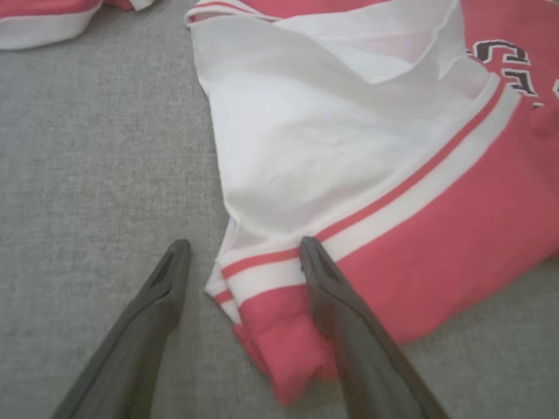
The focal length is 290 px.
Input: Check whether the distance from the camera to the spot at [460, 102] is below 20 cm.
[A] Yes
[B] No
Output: A
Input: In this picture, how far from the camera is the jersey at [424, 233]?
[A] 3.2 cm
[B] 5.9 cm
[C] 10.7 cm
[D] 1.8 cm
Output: C
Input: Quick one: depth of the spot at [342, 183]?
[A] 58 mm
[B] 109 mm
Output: B
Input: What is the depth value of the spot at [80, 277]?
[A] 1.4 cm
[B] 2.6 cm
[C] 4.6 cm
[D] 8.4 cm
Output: D
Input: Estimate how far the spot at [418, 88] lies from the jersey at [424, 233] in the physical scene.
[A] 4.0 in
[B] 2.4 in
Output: B
